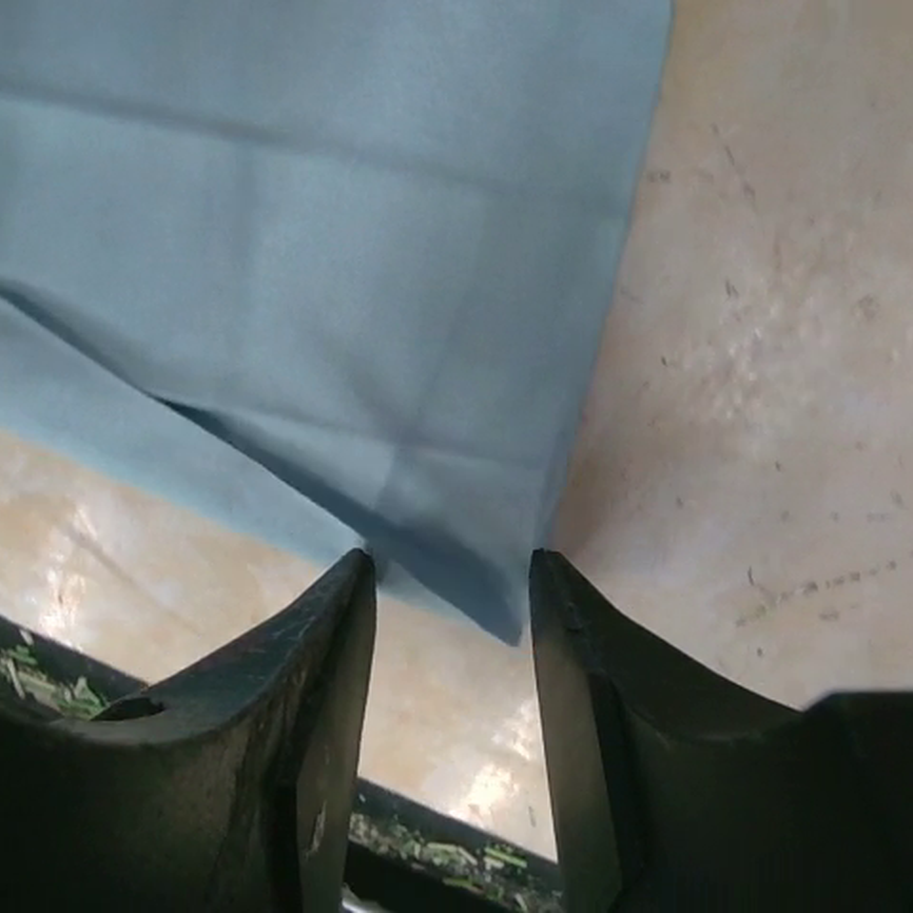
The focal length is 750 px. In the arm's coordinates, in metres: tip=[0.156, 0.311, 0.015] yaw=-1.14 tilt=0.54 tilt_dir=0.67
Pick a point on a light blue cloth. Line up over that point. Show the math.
Light blue cloth: pixel (274, 257)
Where the gripper would land: (459, 554)
Gap right in the picture ≈ -0.035 m
Gap up in the picture ≈ 0.059 m
Picture right, in the arm's axes = (cos(yaw), sin(yaw)) = (cos(-1.14), sin(-1.14)) = (0.418, -0.909)
Picture up, in the arm's axes = (-sin(yaw), cos(yaw)) = (0.909, 0.418)
Move = gap right × picture right + gap up × picture up = -0.035 × (0.418, -0.909) + 0.059 × (0.909, 0.418) = (0.039, 0.056) m
Goal = tip + move = (0.156, 0.311) + (0.039, 0.056) = (0.195, 0.367) m
Length of the move = √(0.039² + 0.056²) = 0.068 m
Lined up already (within 0.02 m)? 0.068 ≥ 0.02, so no
